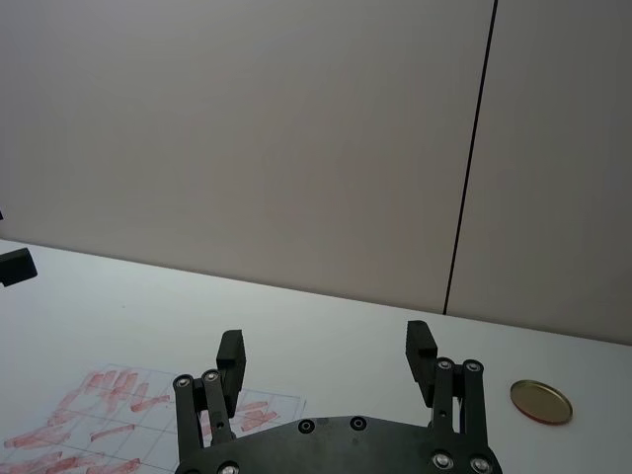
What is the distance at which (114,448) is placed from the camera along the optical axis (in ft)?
1.330

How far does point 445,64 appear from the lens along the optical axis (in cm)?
55.8

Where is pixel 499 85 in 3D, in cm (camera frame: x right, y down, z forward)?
(25.8, -21.7, 54.9)

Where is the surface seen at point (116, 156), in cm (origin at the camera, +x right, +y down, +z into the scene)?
(-37.9, -15.1, 72.4)

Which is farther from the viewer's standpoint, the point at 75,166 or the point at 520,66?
the point at 75,166

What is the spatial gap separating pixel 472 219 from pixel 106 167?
2.187 feet

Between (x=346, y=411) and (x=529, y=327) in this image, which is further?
(x=529, y=327)

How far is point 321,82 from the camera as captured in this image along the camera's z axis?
603 millimetres

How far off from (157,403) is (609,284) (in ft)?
2.149

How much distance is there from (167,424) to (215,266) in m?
0.341

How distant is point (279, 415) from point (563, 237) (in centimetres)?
48.1

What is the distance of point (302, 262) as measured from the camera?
2.261 feet

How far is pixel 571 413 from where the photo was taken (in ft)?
1.534

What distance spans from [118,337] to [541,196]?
2.133 ft

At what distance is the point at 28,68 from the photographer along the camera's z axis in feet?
2.347

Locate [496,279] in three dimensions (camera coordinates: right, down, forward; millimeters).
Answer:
(285, 68, 617)

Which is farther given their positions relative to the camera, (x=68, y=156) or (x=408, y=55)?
(x=68, y=156)

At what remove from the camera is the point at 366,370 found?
0.511 m

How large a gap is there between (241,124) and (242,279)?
28.1 centimetres

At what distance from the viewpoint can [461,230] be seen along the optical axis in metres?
0.612

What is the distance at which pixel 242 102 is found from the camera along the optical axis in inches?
25.18
